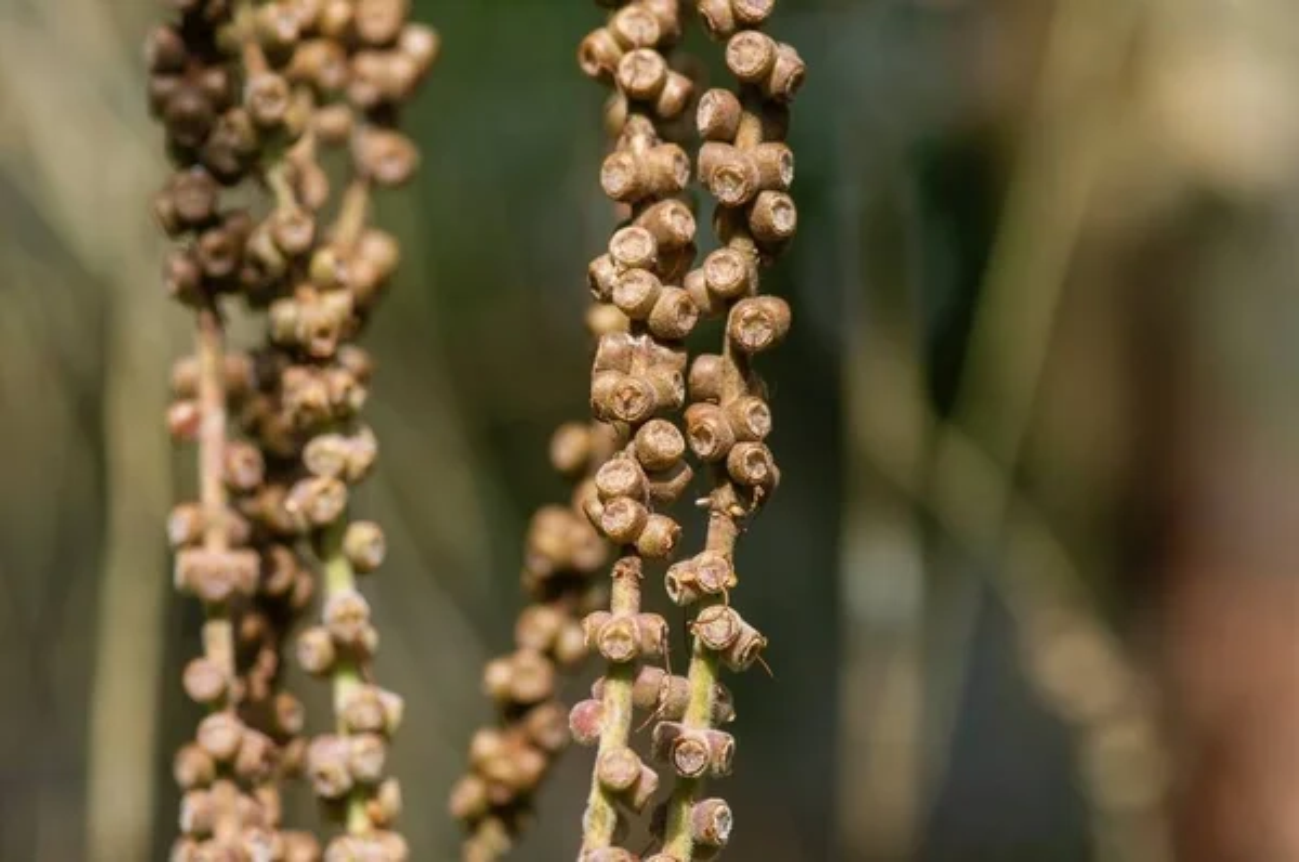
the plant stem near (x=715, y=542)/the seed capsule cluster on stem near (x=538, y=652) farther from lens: the seed capsule cluster on stem
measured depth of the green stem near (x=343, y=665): 0.221 m
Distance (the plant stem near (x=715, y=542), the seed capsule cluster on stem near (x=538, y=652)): 0.047 m
